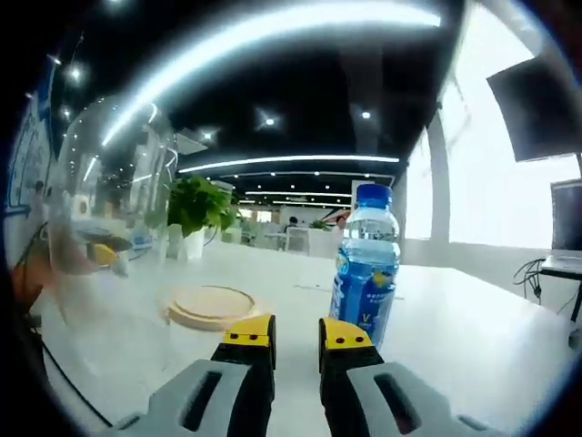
From where this photo was taken, how far away is the spot at pixel 304,121 in m? Roughly is fine.

Roughly 3.0 meters

Which of these two is further from the camera: the spot at pixel 297,317, the spot at pixel 171,93?

The spot at pixel 171,93

Give the depth of the spot at pixel 364,177 relative to the camera. Report lengths in m. Roughly is fine.

Roughly 5.0 meters

Distance of the spot at pixel 381,172 from the lens in m? Roughly is fine.

Roughly 4.7 meters

